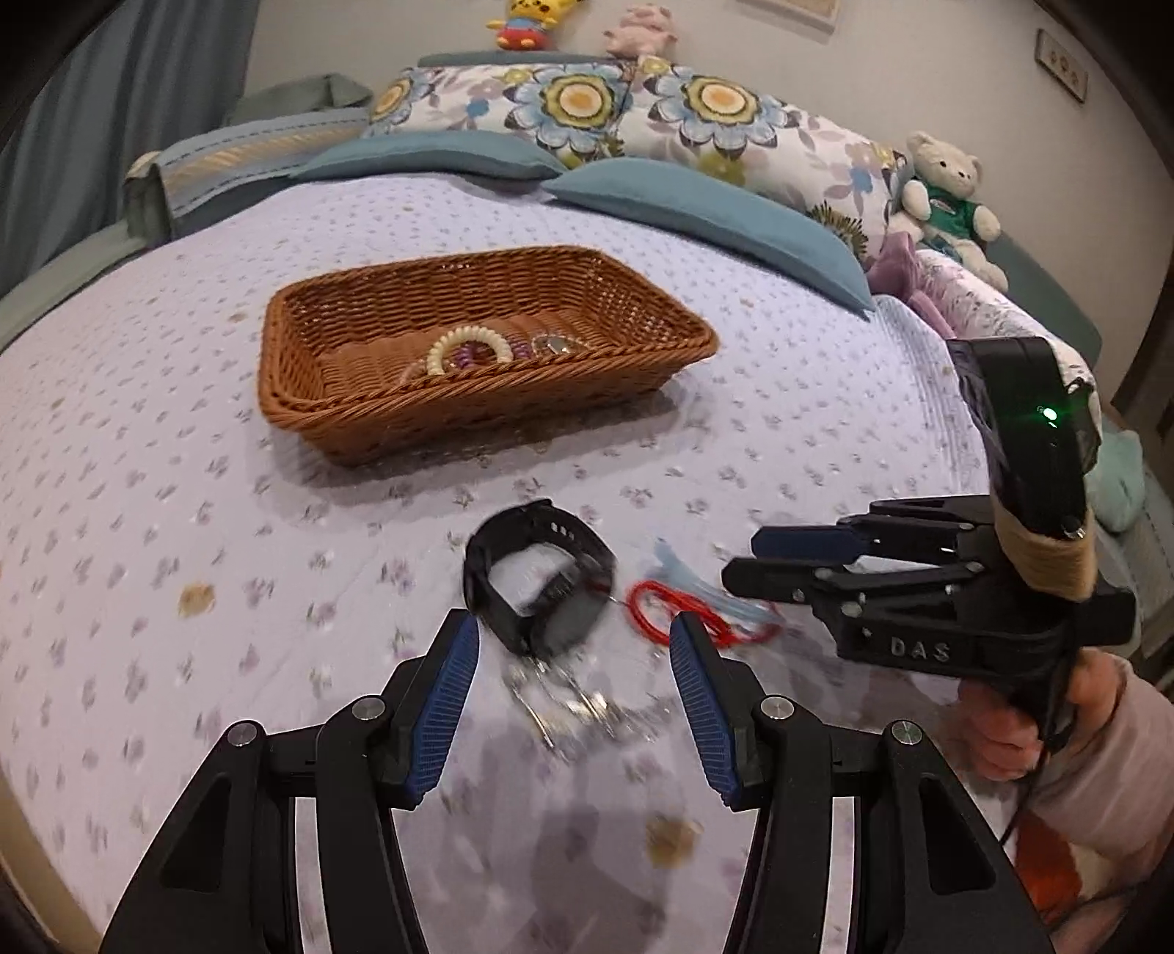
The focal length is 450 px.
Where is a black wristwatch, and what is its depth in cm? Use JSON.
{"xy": [560, 617], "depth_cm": 16.5}
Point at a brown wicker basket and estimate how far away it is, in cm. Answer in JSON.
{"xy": [340, 343], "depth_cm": 30.3}
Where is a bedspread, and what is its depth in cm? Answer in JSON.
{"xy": [193, 574], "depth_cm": 15.9}
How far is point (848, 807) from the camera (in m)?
0.138
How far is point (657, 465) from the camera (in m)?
0.281
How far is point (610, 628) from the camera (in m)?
0.196
